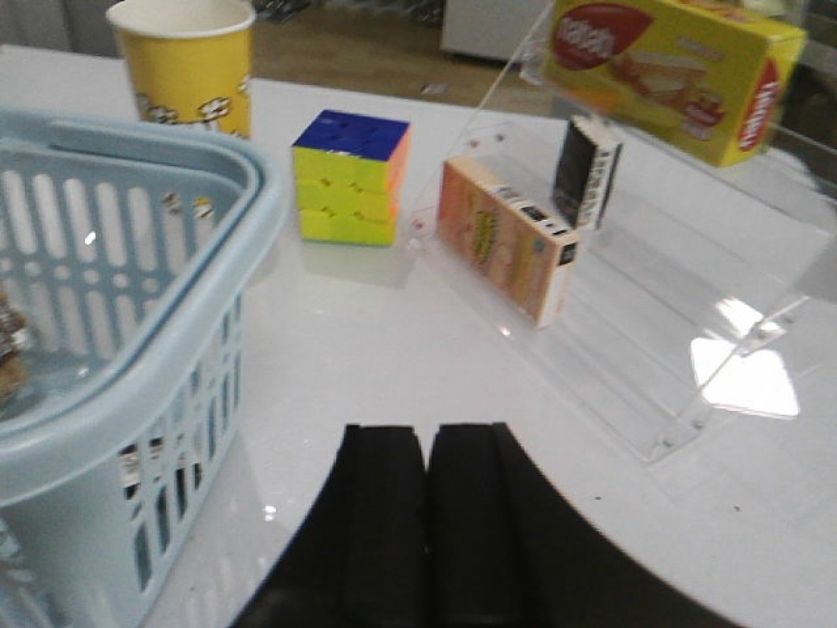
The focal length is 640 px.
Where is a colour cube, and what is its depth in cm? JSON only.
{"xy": [349, 156], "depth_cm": 55.4}
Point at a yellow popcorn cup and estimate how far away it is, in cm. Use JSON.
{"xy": [187, 49], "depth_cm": 51.5}
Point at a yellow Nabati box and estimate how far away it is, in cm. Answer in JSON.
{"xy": [693, 71], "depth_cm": 44.2}
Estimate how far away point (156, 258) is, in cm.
38.2
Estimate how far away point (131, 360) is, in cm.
21.6
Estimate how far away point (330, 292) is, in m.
0.553
